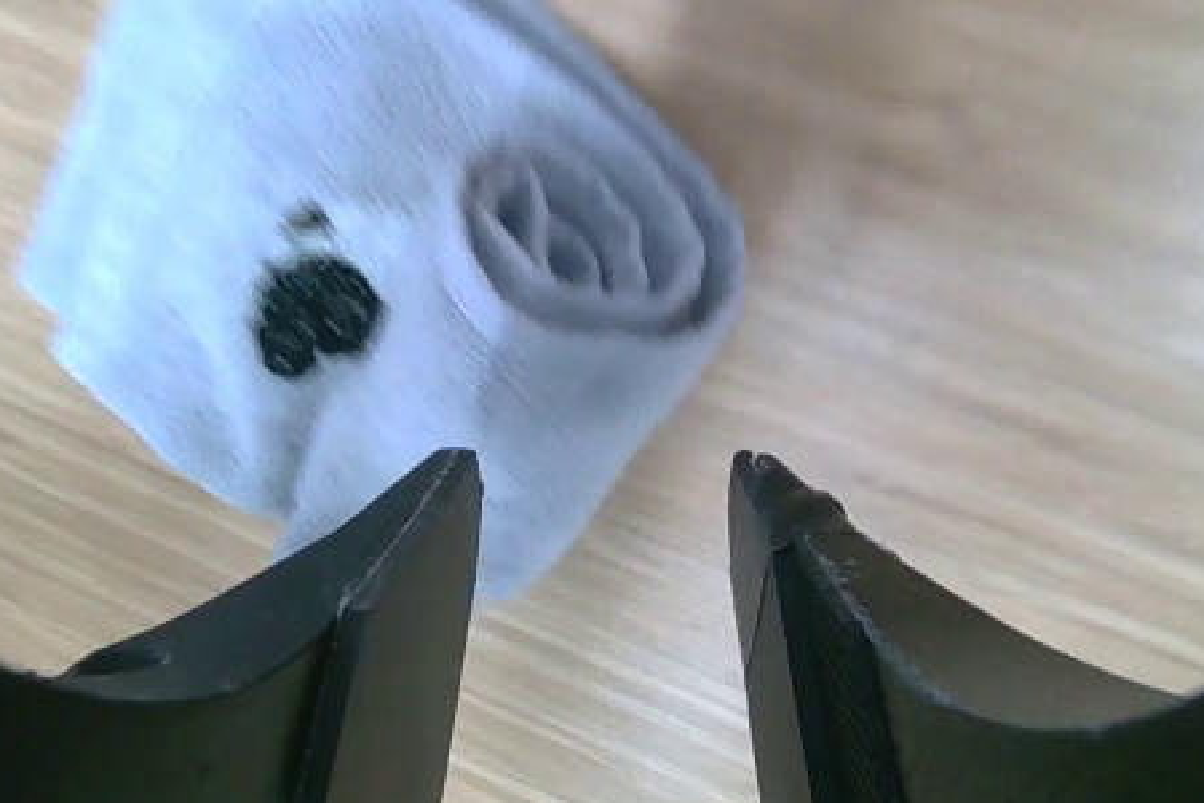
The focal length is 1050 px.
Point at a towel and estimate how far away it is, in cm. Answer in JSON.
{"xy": [362, 223], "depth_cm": 20.5}
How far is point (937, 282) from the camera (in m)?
0.19
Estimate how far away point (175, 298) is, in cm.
23.1
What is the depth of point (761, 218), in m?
0.19
